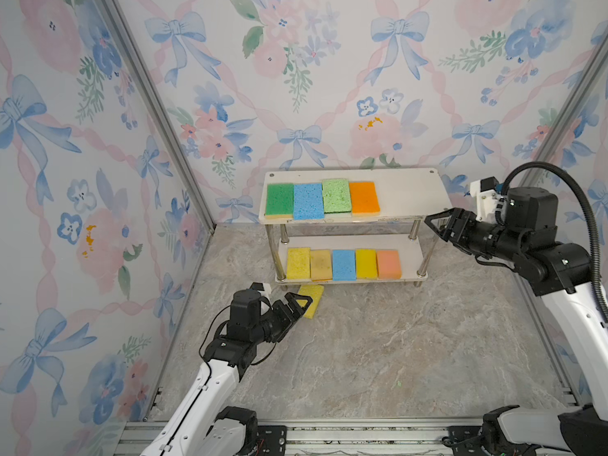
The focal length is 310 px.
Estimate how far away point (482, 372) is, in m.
0.867
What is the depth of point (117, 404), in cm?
74.7
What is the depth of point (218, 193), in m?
1.149
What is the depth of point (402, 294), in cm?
103.4
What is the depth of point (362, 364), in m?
0.882
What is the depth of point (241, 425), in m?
0.637
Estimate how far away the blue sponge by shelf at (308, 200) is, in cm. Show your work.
Actual size ≈ 7.7 cm
Edge pixels: (293, 201), (324, 200)
Apparent size = sqrt((324 - 293)^2 + (201 - 200)^2) = 31 px
Depth = focal length * actual size / apparent size = 310 * 7.7 / 31 = 77.0 cm
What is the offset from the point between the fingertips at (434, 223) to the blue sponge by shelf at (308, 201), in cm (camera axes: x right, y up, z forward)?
-28.4, 7.1, 11.8
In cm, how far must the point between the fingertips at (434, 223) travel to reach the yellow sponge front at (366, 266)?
37.2
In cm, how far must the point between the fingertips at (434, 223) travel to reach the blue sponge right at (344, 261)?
41.2
